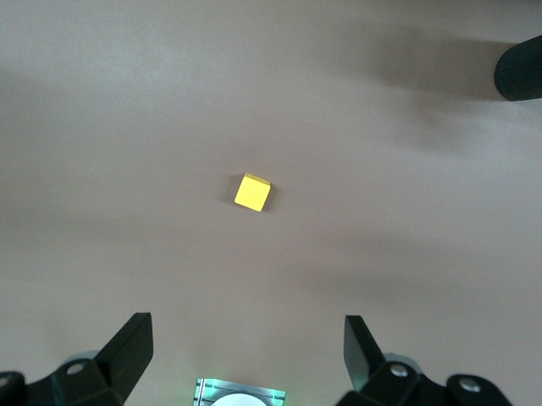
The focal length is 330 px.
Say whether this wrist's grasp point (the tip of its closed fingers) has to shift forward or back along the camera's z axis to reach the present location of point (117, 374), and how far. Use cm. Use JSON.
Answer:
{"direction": "back", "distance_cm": 4.7}

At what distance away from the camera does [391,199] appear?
62.4cm

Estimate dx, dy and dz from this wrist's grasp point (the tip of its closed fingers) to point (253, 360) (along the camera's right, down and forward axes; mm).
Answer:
(-31, 277, 538)

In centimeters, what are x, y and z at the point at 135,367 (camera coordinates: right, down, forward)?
(-5.6, 6.7, 13.3)

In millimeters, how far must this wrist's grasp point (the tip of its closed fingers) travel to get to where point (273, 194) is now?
464

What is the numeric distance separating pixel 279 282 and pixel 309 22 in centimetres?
48.2

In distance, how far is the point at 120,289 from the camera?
2.177 feet

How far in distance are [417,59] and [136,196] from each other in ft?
1.864

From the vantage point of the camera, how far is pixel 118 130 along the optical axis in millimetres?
594

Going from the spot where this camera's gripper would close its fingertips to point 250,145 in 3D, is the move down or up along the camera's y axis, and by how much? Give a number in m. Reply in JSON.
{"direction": "up", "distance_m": 0.168}

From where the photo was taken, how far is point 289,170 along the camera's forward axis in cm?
61.1

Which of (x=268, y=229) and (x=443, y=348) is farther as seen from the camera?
(x=443, y=348)

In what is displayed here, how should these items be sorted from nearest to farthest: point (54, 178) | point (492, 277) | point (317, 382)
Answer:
point (54, 178), point (492, 277), point (317, 382)

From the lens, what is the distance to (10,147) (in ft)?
1.966

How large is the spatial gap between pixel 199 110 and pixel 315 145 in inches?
8.60

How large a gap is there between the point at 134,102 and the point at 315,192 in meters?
0.367

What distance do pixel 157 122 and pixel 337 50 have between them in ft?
1.123

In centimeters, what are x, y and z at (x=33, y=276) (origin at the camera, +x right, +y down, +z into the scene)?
(-48.4, 14.5, 65.6)

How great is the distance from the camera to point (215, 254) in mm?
647

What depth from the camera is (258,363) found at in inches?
27.67

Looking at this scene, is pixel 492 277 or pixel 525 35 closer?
pixel 525 35

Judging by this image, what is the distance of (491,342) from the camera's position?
693 millimetres

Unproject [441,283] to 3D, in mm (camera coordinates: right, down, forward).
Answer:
(343, 162, 662)

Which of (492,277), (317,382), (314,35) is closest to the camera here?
(314,35)

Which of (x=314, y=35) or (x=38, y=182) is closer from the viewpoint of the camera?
(x=314, y=35)

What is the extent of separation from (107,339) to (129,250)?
0.692 ft

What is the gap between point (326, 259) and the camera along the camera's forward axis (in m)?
0.650
